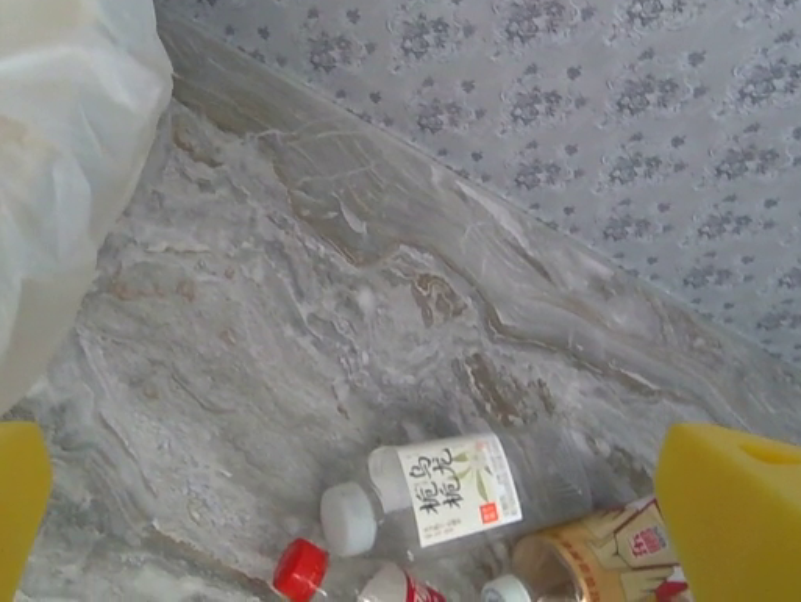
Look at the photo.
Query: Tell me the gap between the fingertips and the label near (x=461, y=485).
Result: roughly 33.4 cm
